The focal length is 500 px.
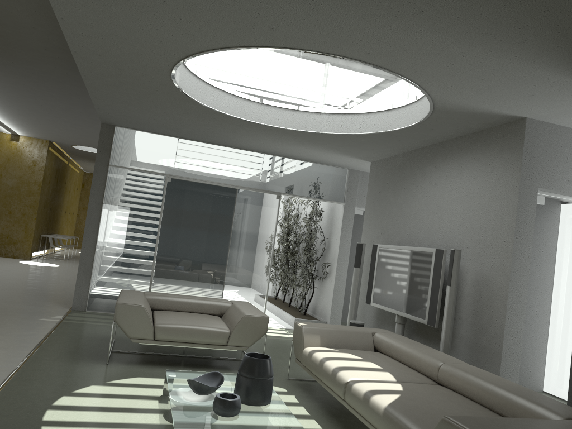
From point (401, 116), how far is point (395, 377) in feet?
9.16

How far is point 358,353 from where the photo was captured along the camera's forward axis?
14.5 ft

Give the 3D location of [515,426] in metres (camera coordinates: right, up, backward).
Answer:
(1.10, -1.02, -2.39)

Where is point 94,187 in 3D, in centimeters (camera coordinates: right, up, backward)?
(-275, 38, -712)

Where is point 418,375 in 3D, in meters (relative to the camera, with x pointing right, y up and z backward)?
(1.04, -1.26, -3.89)

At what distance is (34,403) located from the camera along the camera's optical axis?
11.1ft

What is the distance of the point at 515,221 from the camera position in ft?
14.2

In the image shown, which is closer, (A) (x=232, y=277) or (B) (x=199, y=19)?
(B) (x=199, y=19)

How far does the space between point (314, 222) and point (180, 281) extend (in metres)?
2.57

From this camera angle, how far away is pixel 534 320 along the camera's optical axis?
4.56 metres

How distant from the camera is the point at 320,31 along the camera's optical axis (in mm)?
3219

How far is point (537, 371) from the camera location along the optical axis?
14.9 feet

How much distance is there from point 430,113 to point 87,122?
8.03m

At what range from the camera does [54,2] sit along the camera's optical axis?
10.9 ft

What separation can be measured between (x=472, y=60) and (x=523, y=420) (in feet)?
7.39

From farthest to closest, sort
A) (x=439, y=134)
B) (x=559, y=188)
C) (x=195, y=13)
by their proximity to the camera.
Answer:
(x=439, y=134)
(x=559, y=188)
(x=195, y=13)

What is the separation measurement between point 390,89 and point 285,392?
3.07 m

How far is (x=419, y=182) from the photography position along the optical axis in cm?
598

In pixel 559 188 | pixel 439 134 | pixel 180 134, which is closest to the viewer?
pixel 559 188

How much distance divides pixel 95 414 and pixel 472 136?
424 centimetres

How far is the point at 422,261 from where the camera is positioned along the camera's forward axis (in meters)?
5.26

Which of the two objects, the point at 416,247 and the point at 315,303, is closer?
the point at 416,247

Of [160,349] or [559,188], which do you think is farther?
[160,349]
